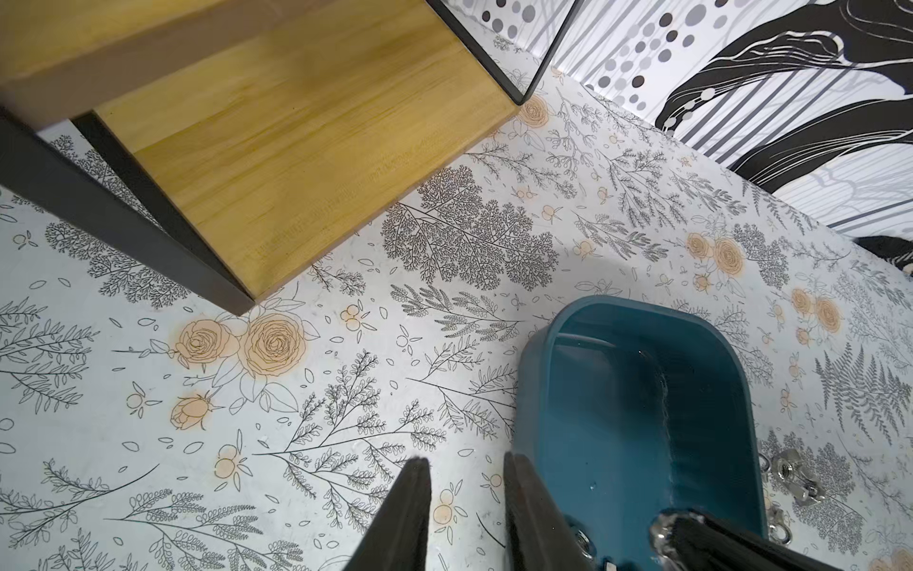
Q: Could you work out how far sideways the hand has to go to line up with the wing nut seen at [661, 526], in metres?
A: About 0.106 metres to the right, I think.
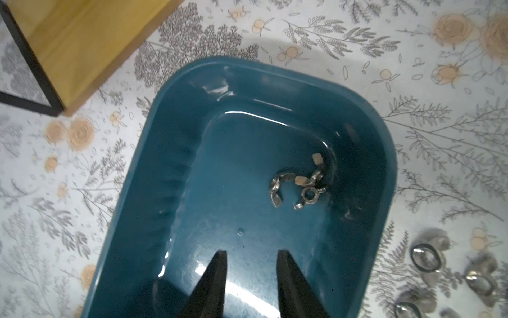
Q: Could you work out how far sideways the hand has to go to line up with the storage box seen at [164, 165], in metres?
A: About 0.076 metres to the left, I think.
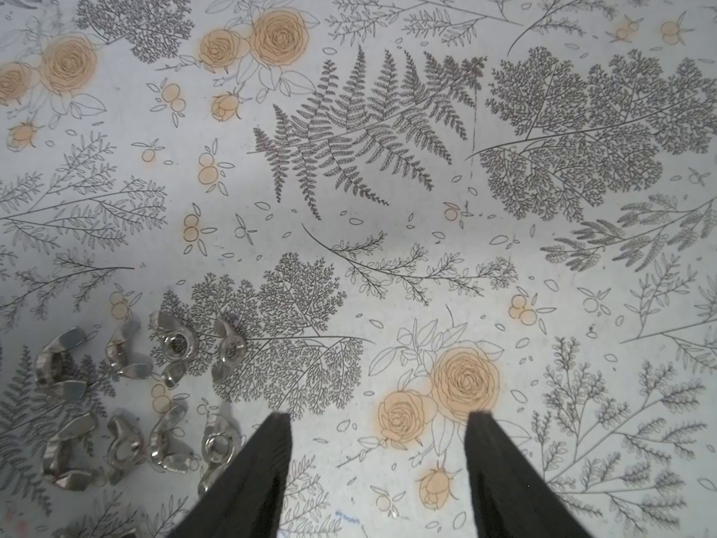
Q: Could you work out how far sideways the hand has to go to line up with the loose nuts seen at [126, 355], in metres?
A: About 0.152 metres to the left, I think.
